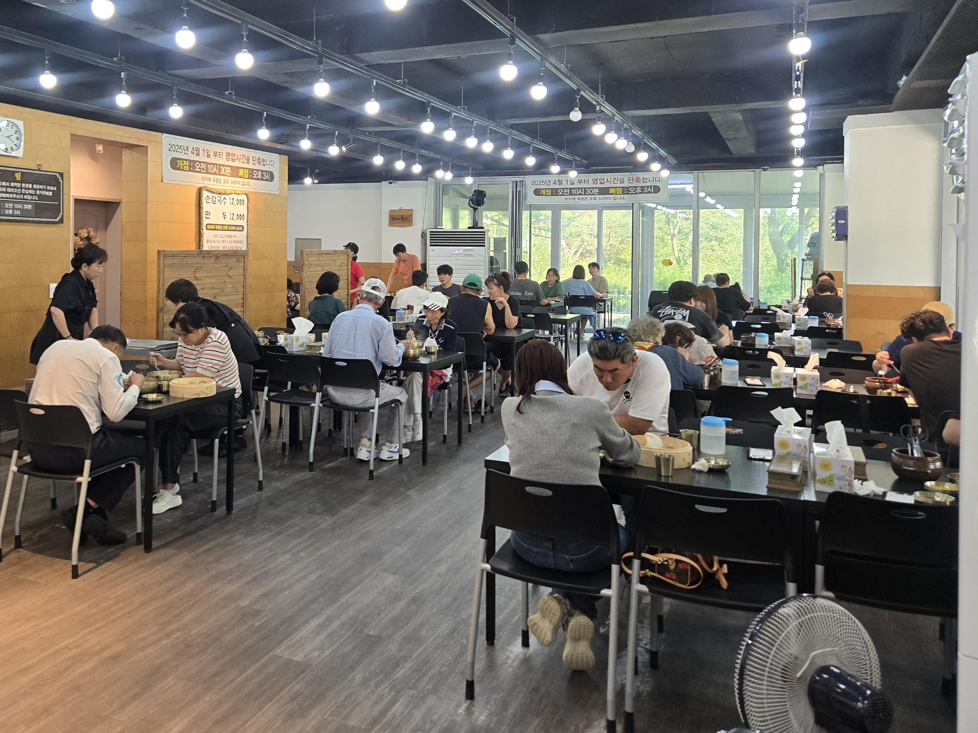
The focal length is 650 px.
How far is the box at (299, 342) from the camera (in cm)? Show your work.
Edges: (284, 343), (314, 341)
Actual span ~ 25.3 cm
Span in the image = sqrt((314 - 284)**2 + (343 - 341)**2) = 30 px
Distance from the camera = focal length * actual span / span in the image = 650 * 25.3 / 30 = 548.2 cm
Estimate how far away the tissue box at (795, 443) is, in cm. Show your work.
Edges: (773, 441), (811, 441)
Actual span ~ 15.6 cm
Span in the image = 811 - 773 = 38 px
Distance from the camera = focal length * actual span / span in the image = 650 * 15.6 / 38 = 266.8 cm
